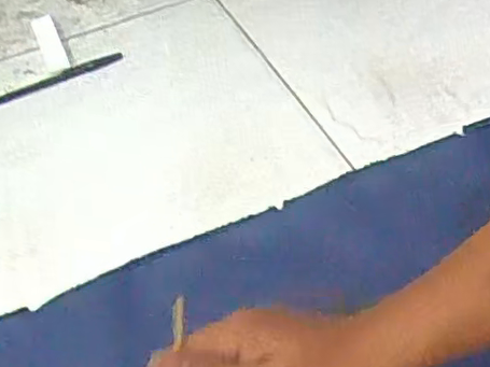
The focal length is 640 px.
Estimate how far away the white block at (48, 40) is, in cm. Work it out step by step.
Opposite edges: (39, 17), (61, 71)
Physical size ≈ 6.6 cm
Size in the image = sqrt((61 - 39)^2 + (71 - 17)^2) = 58 px
Depth = focal length * physical size / size in the image = 640 * 6.6 / 58 = 72.8 cm
